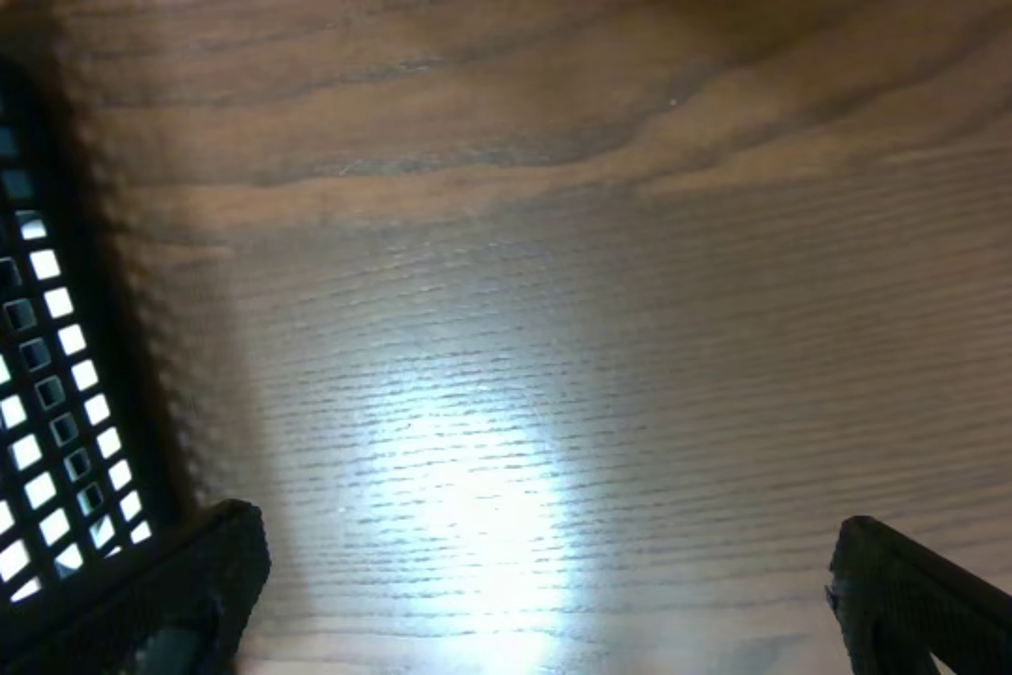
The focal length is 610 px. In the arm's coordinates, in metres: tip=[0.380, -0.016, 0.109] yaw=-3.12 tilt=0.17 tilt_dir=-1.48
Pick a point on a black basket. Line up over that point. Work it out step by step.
Black basket: at (59, 490)
Going straight down, the gripper lands at: (550, 347)
Offset right in the picture ≈ -0.145 m
Offset up in the picture ≈ -0.033 m
Picture right, in the arm's axes = (cos(yaw), sin(yaw)) = (cos(-3.12), sin(-3.12)) = (-1.000, -0.022)
Picture up, in the arm's axes = (-sin(yaw), cos(yaw)) = (0.022, -1.000)
Move = offset right × picture right + offset up × picture up = -0.145 × (-1.000, -0.022) + (-0.033) × (0.022, -1.000) = (0.144, 0.036) m
Goal = tip + move = (0.380, -0.016) + (0.144, 0.036) = (0.524, 0.020) m
Distance to move = √(0.144² + 0.036²) = 0.148 m
Lined up to begin with (within 0.02 m)? 0.148 ≥ 0.02, so no
